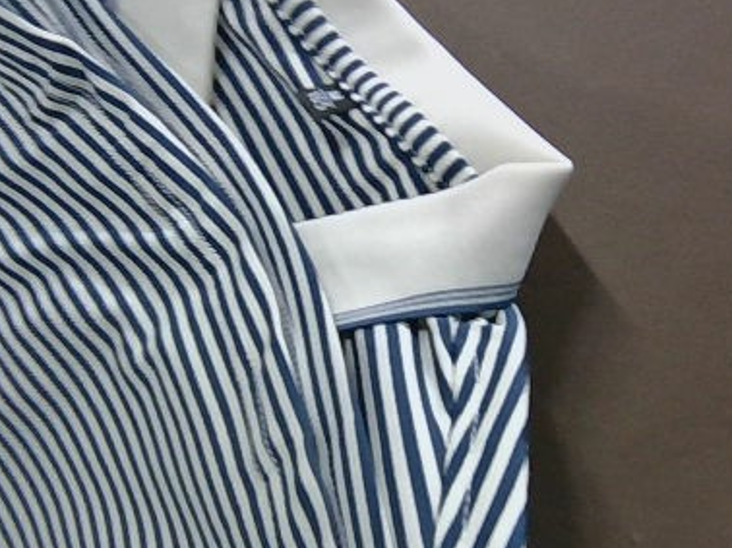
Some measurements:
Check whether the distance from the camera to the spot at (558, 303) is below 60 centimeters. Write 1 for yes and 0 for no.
1
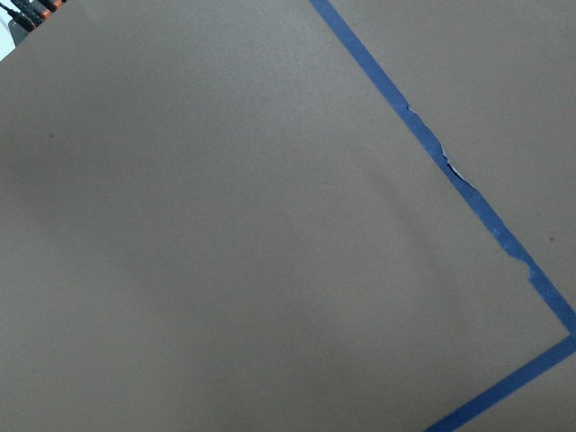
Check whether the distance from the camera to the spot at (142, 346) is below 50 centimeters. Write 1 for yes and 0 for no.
1
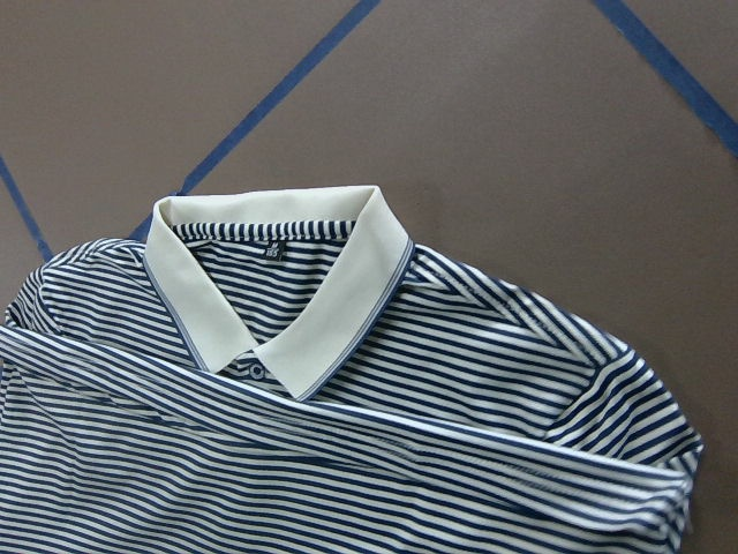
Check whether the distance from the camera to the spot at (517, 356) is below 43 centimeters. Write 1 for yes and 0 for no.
1
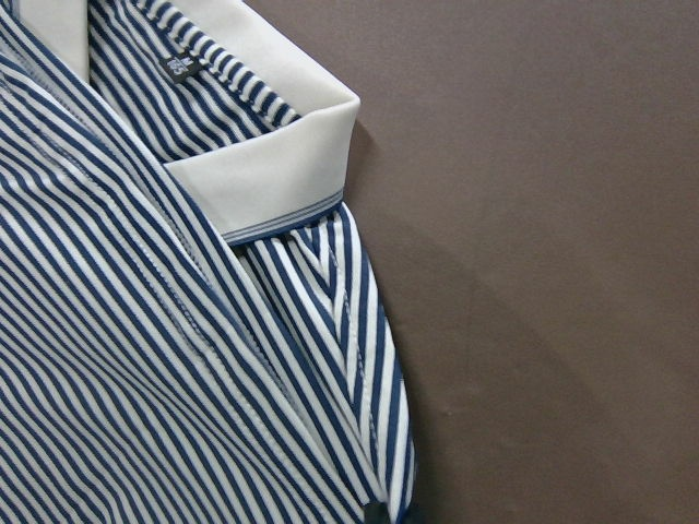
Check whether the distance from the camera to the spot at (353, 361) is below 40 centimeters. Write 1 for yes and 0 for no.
1
